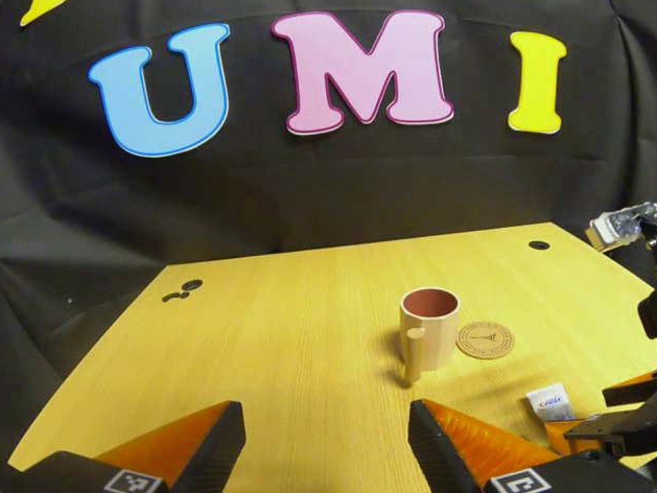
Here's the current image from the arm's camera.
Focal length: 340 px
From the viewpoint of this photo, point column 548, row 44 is 519 millimeters away.
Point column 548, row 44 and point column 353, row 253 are 781 millimeters apart.
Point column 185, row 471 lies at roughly 77 millimeters from the camera.
